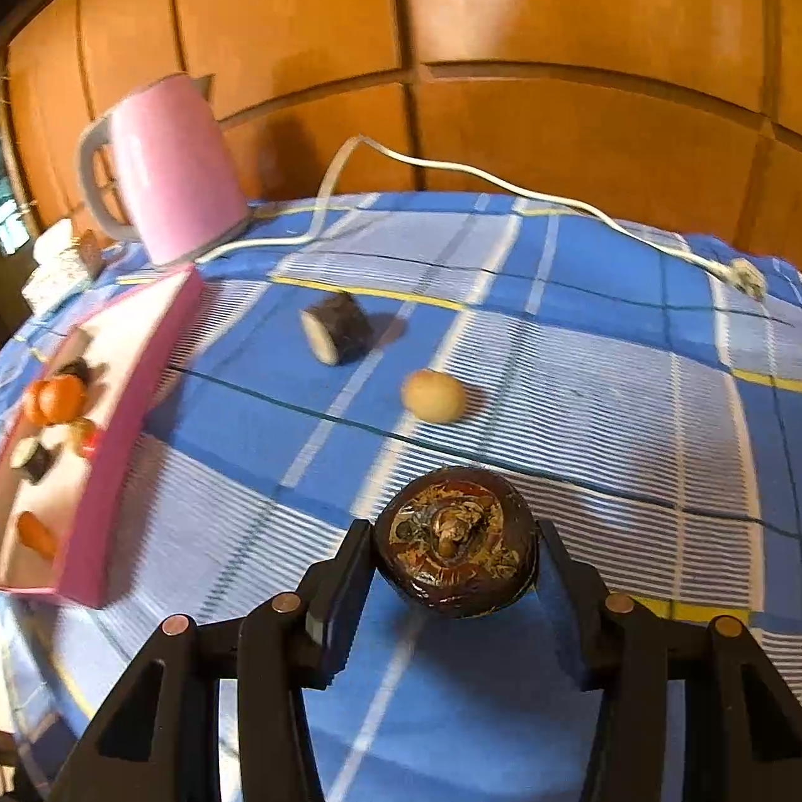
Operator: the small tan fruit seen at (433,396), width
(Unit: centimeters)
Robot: 3.0 cm
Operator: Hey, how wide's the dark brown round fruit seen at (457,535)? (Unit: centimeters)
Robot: 4.4 cm
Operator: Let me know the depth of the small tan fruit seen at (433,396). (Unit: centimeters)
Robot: 16.8 cm
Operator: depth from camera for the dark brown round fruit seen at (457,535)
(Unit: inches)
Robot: 3.7 in
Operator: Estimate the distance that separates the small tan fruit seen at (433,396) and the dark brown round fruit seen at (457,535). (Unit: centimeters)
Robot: 8.4 cm
